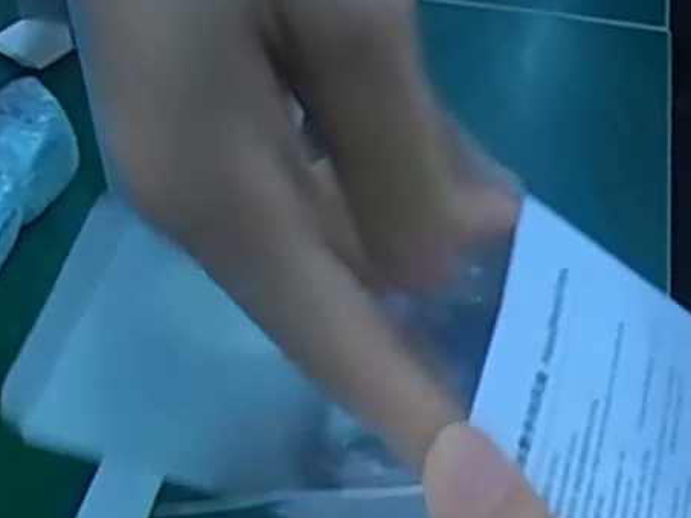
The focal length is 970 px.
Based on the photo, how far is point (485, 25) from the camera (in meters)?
0.966

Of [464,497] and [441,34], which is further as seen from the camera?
[441,34]

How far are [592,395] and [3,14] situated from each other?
725 millimetres

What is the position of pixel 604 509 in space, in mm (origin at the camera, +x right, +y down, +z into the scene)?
(53, 52, 203)

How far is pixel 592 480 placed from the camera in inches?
8.02

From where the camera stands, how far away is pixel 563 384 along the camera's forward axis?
0.206 meters

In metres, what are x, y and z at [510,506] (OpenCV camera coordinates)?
(0.030, 0.044, 0.176)

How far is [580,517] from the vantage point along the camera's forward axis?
0.656 feet

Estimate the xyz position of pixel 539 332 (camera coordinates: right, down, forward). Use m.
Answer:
(0.041, 0.016, 0.207)

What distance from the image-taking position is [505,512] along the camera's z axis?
17.6 centimetres

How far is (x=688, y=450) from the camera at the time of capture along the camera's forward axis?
8.75 inches

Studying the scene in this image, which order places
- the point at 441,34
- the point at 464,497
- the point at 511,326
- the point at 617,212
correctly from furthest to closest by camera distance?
the point at 617,212
the point at 441,34
the point at 511,326
the point at 464,497

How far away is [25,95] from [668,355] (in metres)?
0.578

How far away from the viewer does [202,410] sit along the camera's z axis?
0.243 meters

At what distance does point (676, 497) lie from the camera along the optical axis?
8.50 inches

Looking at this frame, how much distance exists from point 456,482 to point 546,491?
0.096ft

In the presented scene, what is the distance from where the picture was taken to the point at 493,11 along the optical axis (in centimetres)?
95.4

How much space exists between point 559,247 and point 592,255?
0.011 meters

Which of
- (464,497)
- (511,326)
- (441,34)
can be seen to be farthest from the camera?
(441,34)

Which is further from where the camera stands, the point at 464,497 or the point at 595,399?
the point at 595,399

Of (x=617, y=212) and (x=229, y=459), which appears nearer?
(x=229, y=459)

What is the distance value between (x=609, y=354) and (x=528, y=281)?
0.083 feet

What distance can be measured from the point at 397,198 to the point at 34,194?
21.33 inches
